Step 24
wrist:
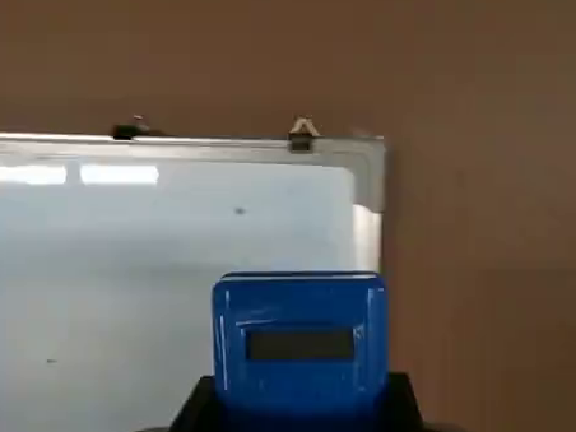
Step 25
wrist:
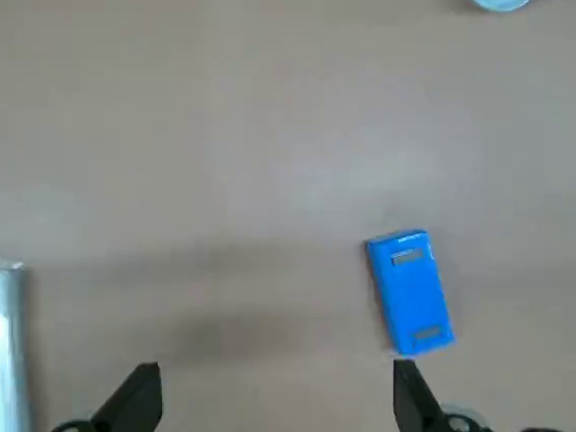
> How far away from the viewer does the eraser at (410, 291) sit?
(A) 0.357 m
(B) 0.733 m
(A)
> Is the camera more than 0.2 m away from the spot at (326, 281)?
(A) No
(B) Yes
(B)
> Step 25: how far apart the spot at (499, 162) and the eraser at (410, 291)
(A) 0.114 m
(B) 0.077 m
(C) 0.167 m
(C)
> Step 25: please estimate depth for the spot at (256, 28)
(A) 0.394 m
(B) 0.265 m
(A)
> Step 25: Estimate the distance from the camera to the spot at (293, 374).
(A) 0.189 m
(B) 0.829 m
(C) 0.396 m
(C)
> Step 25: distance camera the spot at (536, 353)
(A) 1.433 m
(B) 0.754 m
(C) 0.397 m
(C)
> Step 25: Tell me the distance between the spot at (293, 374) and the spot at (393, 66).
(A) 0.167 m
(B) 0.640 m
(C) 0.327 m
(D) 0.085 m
(C)
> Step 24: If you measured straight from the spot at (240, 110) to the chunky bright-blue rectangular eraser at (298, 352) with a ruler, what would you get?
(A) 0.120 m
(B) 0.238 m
(B)
